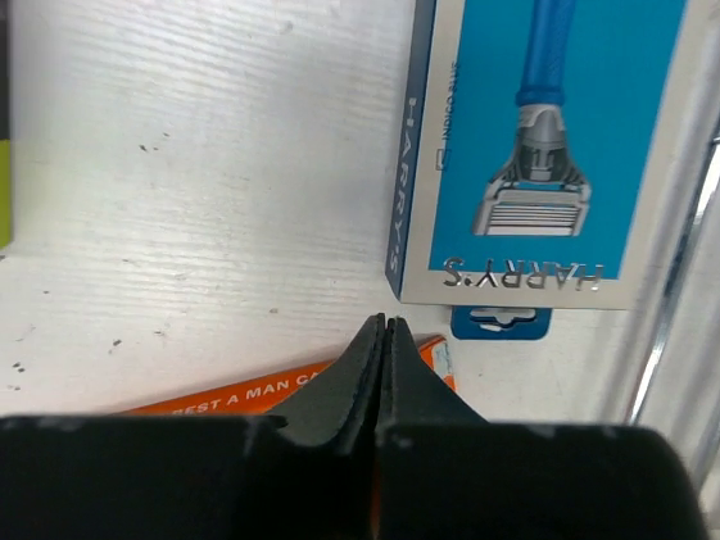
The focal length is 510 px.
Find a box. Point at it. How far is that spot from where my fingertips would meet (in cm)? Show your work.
Where the fingertips would meet: pixel (391, 325), depth ≈ 14.9 cm
Box: pixel (546, 98), depth ≈ 20.5 cm
Forward = object depth − fingertip depth = 20.5 − 14.9 = 5.6 cm
Right of the fingertips ≈ 6.1 cm
Down from the fingertips ≈ -8.6 cm
Total distance = √(forward² + right² + down²) = √(5.6² + 6.1² + (-8.6)²) = 11.9 cm
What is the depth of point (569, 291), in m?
0.234
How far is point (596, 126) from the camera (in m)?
0.212
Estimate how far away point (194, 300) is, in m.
0.235
